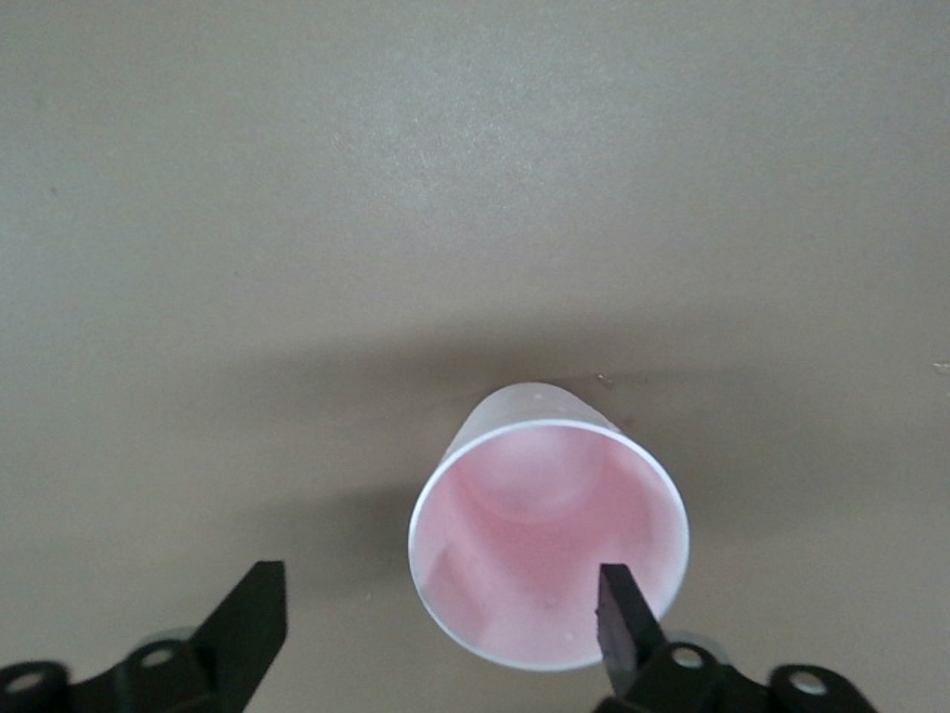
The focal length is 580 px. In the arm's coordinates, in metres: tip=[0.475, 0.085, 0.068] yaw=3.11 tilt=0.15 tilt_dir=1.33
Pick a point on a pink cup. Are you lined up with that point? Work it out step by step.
Pink cup: at (539, 493)
Going straight down, the gripper lands at: (446, 559)
Error right in the picture ≈ 0.032 m
Error up in the picture ≈ -0.008 m, after correcting for the viewing angle (in raw pixels, the point is above the landing spot)
Picture right, in the arm's axes = (cos(yaw), sin(yaw)) = (cos(3.11), sin(3.11)) = (-1.000, 0.032)
Picture up, in the arm's axes = (-sin(yaw), cos(yaw)) = (-0.032, -1.000)
Move = error right · picture right + error up · picture up = 0.032 · (-1.000, 0.032) + (-0.008) · (-0.032, -1.000) = (-0.032, 0.009) m
Target = tip + move = (0.475, 0.085) + (-0.032, 0.009) = (0.443, 0.094) m
Distance to move = √((-0.032)² + 0.009²) = 0.033 m
Lined up (within 0.02 m)? 0.033 ≥ 0.02, so no
